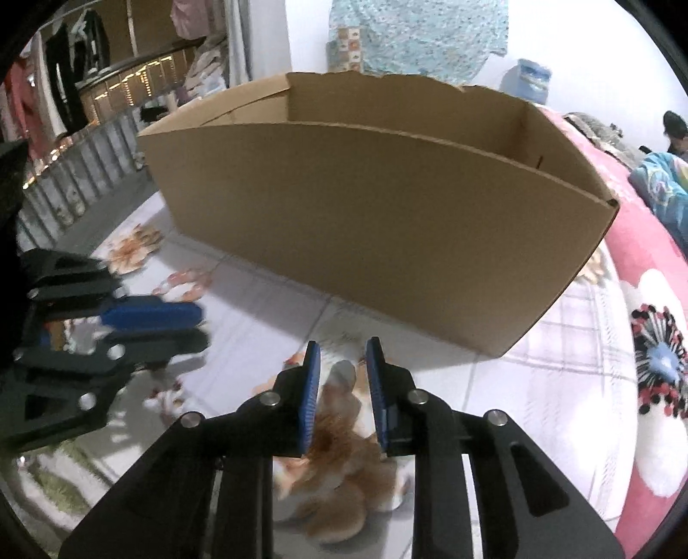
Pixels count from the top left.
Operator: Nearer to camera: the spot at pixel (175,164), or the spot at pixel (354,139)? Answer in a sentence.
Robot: The spot at pixel (354,139) is nearer.
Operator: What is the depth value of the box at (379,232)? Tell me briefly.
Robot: 10.9 cm or so.
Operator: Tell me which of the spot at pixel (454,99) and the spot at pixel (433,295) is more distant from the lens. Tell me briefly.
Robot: The spot at pixel (454,99), I'd say.
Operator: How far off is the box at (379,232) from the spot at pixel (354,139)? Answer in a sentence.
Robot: That's roughly 4.2 cm.
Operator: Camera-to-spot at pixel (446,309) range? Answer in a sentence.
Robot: The depth is 12.7 cm.
